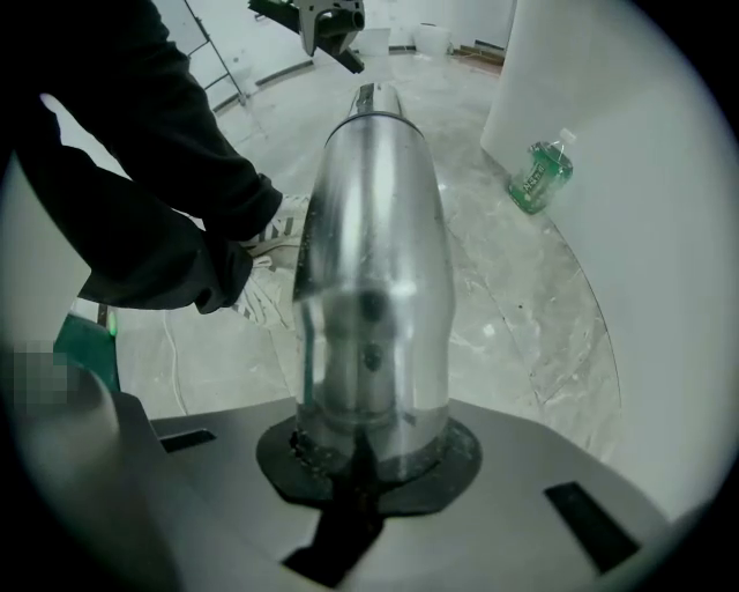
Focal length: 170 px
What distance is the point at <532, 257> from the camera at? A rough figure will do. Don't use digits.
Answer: eleven inches
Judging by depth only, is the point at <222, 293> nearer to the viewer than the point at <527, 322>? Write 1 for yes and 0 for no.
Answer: 1
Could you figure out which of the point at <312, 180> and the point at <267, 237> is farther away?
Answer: the point at <312, 180>
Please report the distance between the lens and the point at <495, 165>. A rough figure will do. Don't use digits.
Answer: fourteen inches
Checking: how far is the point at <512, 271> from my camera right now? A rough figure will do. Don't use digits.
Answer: eleven inches
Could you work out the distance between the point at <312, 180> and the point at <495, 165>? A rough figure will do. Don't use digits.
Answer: twenty inches
